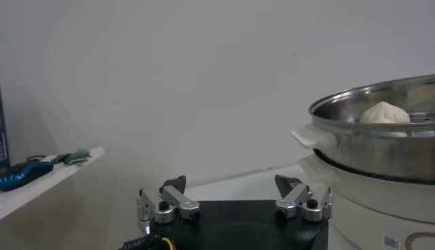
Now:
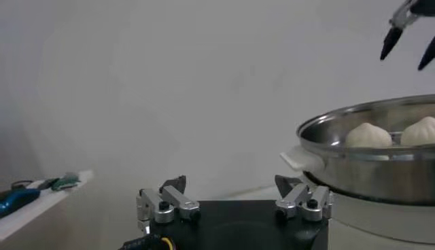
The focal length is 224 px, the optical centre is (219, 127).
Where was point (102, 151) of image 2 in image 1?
[112, 129]
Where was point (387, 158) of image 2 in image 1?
[404, 135]
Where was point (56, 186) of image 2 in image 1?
[67, 160]
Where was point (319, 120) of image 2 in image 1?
[333, 99]
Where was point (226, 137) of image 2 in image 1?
[235, 117]
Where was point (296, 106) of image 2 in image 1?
[309, 86]
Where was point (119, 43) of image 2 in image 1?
[128, 19]
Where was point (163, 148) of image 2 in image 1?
[172, 127]
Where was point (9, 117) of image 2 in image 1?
[23, 93]
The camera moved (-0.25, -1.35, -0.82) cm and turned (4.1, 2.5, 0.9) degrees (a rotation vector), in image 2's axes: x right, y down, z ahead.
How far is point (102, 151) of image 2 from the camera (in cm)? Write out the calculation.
Match in image 1: (112, 129)
Lens distortion: small
With the camera's turn undone = (112, 129) rotated by (-4.1, -2.5, -0.9) degrees = (99, 147)
Shift in y = 147 - 151 = -4 px, too small to triangulate
Estimated depth ≈ 66.7 cm
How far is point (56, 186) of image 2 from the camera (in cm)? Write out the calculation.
Match in image 1: (67, 160)
Lens distortion: small
With the camera's turn undone = (67, 160) rotated by (-4.1, -2.5, -0.9) degrees = (51, 180)
Shift in y = 180 - 186 = -6 px, too small to triangulate
Estimated depth ≈ 46.9 cm
